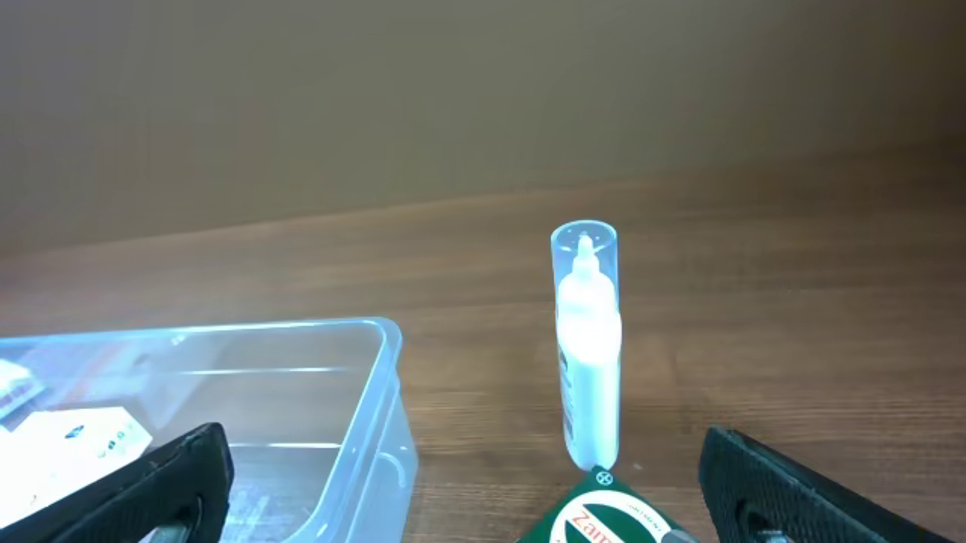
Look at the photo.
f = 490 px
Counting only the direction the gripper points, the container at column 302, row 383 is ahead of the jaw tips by 17.0 centimeters.
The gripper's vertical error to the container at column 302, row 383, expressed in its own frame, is 11.6 centimeters down.
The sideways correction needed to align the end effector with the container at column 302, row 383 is 10.8 centimeters to the left.
